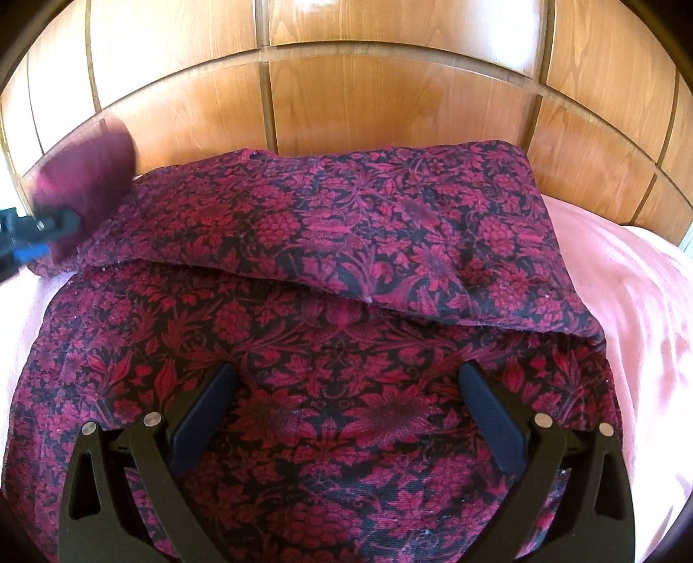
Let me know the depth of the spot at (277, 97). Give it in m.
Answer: 0.289 m.
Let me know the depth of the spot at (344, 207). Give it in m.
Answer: 0.149 m.
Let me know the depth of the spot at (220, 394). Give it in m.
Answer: 0.088 m.
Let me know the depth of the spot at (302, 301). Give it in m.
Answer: 0.124 m.
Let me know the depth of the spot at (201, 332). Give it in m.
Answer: 0.113 m.
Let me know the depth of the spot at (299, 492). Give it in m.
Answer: 0.072 m.
